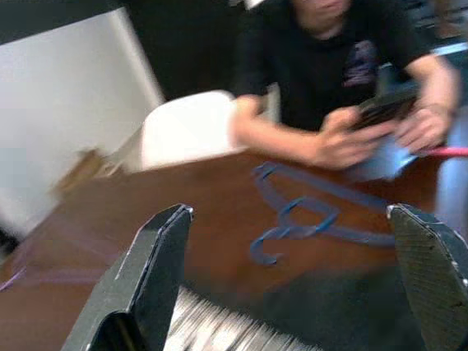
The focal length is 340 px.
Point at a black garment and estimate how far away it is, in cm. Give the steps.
Pixel: (322, 76)
Endpoints: (241, 95), (396, 0)
Size in pixels = sqrt((396 - 241)^2 + (95 - 0)^2) = 182 px
Actual size ≈ 39.7 cm
Distance from the camera = focal length * actual size / size in pixels = 340 * 39.7 / 182 = 74.2 cm
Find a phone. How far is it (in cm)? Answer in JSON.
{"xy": [393, 106], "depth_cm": 44.6}
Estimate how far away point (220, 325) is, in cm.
26.0
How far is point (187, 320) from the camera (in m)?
0.272
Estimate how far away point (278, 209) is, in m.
0.556
